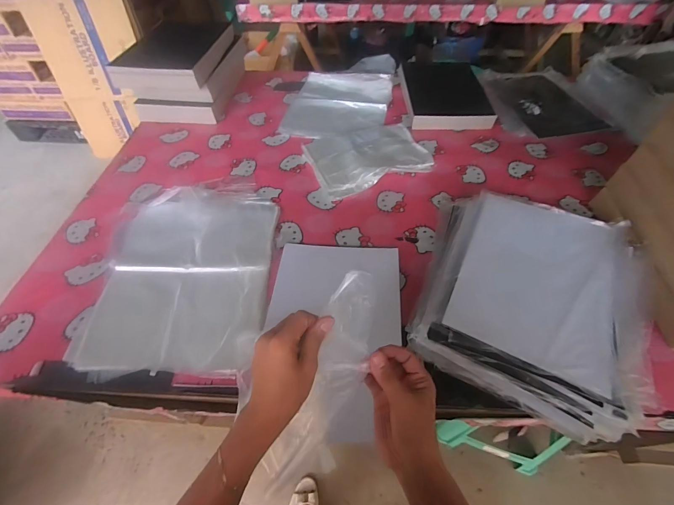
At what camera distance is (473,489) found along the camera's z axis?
1.203 meters

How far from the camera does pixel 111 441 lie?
131.8 cm

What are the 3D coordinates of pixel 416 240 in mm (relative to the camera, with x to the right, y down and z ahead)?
(187, -27, 780)

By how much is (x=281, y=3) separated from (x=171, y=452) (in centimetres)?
243.7

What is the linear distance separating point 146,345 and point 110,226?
381 mm

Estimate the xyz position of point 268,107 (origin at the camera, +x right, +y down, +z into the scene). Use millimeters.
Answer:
(-246, -521, 1195)

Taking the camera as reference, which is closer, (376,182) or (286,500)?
(376,182)

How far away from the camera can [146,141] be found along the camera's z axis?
3.451ft

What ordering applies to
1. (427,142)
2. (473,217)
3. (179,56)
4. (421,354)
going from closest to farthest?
(421,354)
(473,217)
(427,142)
(179,56)

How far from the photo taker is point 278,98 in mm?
1232

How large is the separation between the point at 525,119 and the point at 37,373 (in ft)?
4.671

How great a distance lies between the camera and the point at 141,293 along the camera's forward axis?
683 mm

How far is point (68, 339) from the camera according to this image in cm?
62.8

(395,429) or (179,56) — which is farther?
(179,56)

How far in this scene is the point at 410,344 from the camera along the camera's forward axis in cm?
58.1

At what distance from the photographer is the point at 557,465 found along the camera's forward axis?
1.262 metres

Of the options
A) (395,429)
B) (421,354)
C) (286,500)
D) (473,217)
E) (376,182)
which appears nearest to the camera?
(395,429)

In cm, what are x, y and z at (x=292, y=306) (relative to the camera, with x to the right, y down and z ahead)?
(-9.0, 10.9, 66.6)

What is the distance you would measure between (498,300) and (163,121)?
43.92 inches

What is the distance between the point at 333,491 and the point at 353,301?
3.819ft

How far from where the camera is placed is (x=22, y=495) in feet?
4.059

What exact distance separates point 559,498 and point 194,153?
174.8 centimetres

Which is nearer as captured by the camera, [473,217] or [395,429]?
[395,429]
